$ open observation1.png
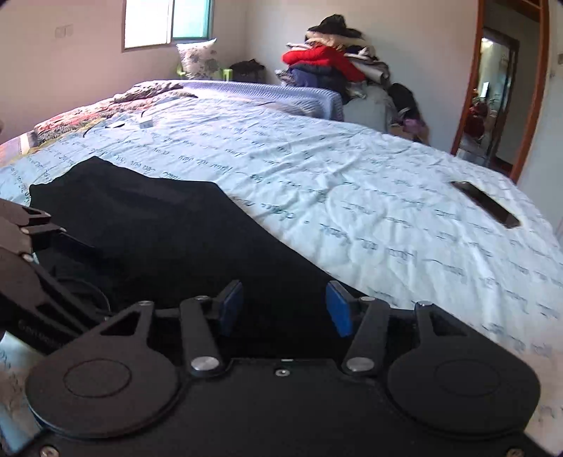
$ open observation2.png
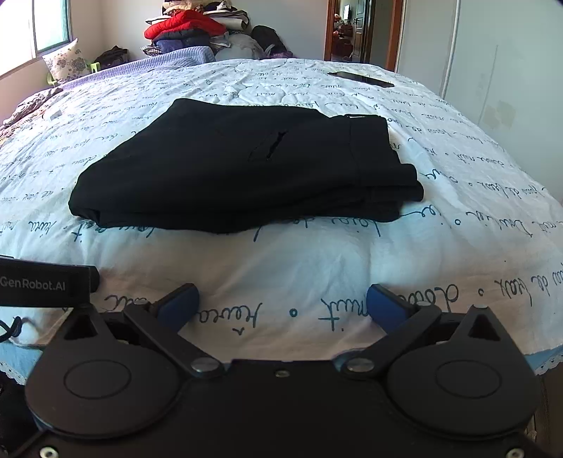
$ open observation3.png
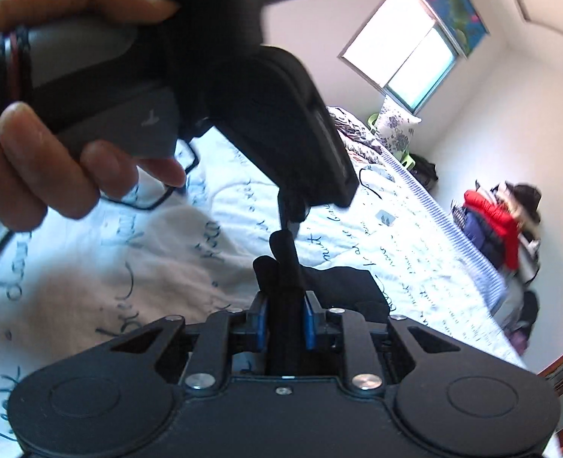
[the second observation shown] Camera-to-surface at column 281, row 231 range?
0.162 metres.

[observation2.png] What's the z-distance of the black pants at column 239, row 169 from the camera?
0.169 metres or so.

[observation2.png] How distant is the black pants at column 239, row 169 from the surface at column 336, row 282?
I'd say 0.095 metres.

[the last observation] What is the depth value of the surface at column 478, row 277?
0.988 metres, roughly.

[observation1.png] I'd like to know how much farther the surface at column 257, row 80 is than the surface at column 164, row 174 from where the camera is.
Looks like 2.363 metres.

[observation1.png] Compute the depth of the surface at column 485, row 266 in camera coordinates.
About 0.239 metres.

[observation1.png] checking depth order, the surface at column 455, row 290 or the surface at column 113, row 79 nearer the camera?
The surface at column 455, row 290, by the look of it.

